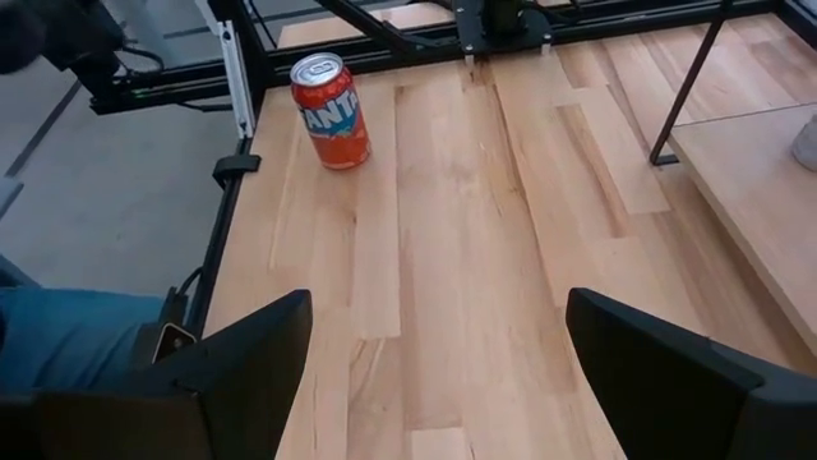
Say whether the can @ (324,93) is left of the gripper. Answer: yes
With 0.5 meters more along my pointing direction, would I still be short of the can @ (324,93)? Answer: no
